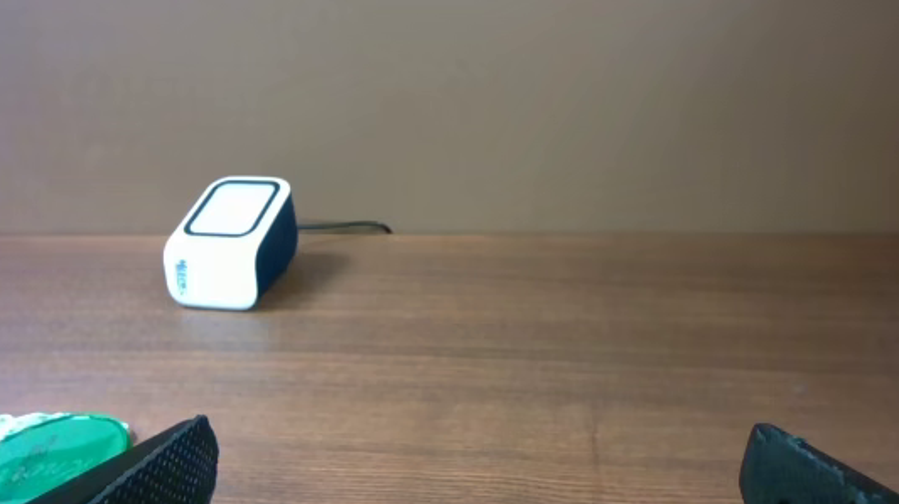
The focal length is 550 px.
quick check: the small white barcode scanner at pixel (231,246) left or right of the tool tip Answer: It's left for the small white barcode scanner at pixel (231,246).
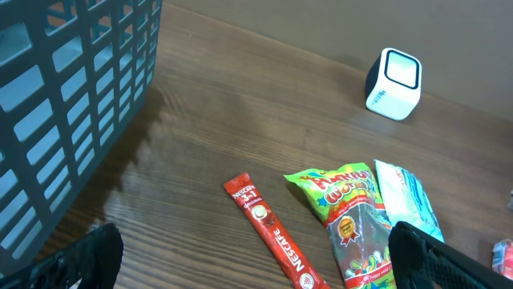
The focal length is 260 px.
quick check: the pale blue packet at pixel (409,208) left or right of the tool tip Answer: It's right for the pale blue packet at pixel (409,208).
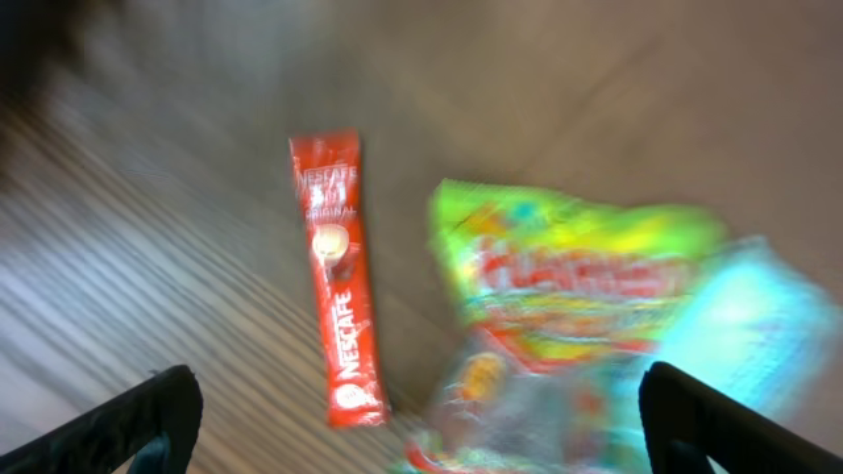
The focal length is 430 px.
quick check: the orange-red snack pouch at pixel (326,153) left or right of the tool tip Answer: It's left for the orange-red snack pouch at pixel (326,153).
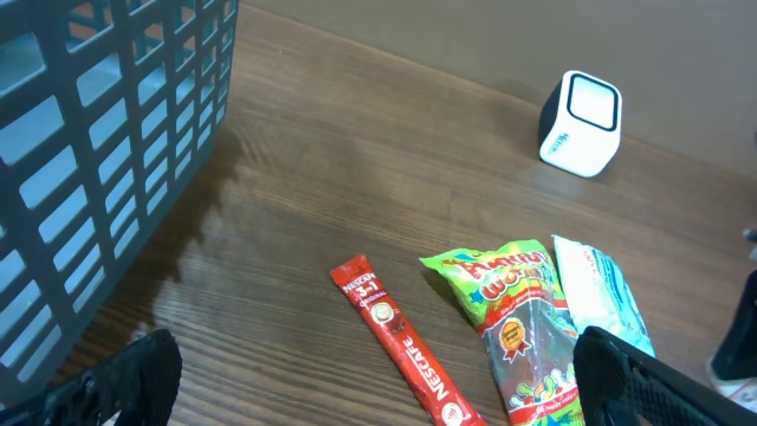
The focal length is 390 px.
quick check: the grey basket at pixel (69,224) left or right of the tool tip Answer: It's left for the grey basket at pixel (69,224).
